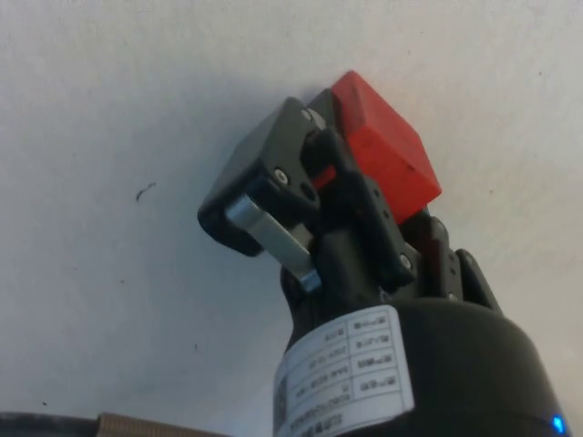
Is the spot at column 465, row 39 at less than 30 cm from the camera? Write 1 for yes and 0 for no.
Answer:
1
how far the red cube at pixel column 383, row 155 from the spot at column 328, row 110
If it isn't there, say "null".
Answer:
3.1 cm
From this vantage point, how far off is the spot at column 443, row 82?
Answer:
25.1 cm
